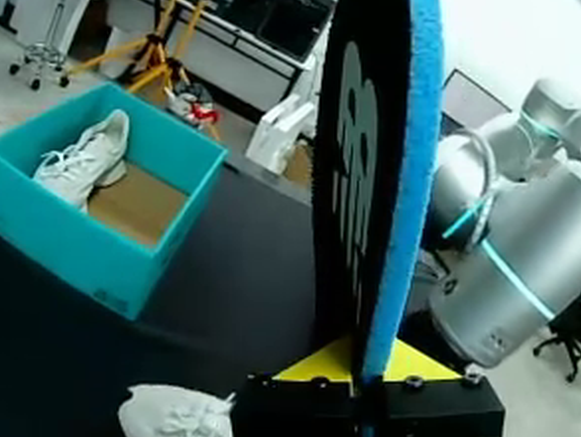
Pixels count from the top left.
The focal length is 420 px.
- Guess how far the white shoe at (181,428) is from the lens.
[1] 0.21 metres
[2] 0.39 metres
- 2
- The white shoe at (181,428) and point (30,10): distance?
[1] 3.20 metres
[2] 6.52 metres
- 1
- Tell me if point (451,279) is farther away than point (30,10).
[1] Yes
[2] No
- 2
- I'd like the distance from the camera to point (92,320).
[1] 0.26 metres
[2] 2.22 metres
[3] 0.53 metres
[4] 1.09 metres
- 3
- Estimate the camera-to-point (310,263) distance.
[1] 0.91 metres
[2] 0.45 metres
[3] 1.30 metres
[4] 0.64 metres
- 1
